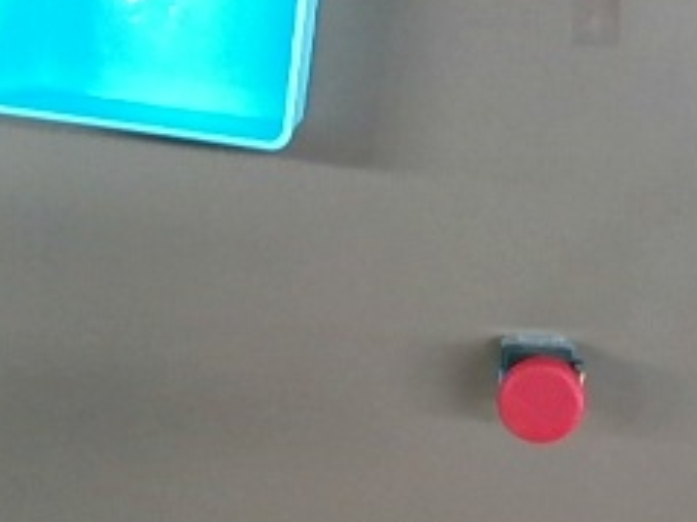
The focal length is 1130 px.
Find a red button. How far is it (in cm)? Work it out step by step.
Location: (543, 392)
Opposite edges: (497, 399), (584, 399)
Span in pixels = 584 − 497 = 87 px
True span ≈ 3.9 cm
Distance = focal length × true span / span in pixels = 1130 × 3.9 / 87 = 50.7 cm
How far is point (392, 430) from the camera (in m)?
0.576
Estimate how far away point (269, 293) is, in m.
0.566
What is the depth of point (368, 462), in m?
0.578
